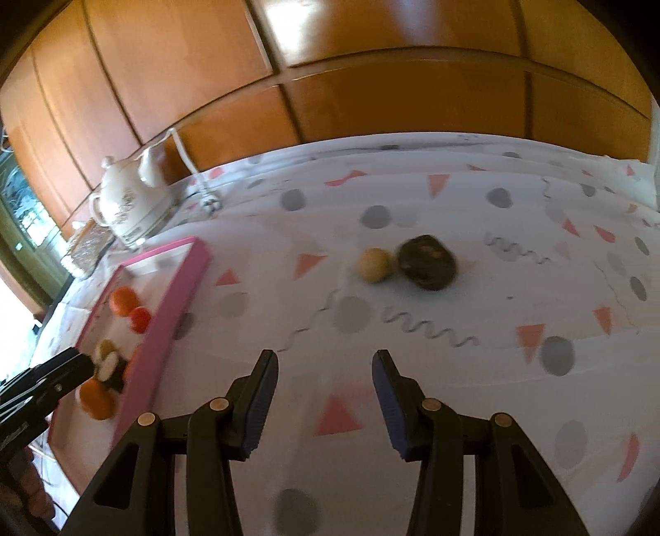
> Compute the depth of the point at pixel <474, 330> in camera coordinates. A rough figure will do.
14 centimetres or so.
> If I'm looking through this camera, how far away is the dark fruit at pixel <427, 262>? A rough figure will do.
16 centimetres or so.
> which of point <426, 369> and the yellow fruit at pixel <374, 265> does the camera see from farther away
The yellow fruit at pixel <374, 265> is the farther one.
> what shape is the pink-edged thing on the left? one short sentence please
it's a rectangular tray with raised sides.
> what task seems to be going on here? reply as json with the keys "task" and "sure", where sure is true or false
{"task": "sorting or moving fruit-like items between the table and a tray", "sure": false}
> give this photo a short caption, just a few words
robot gripper over a patterned tablecloth
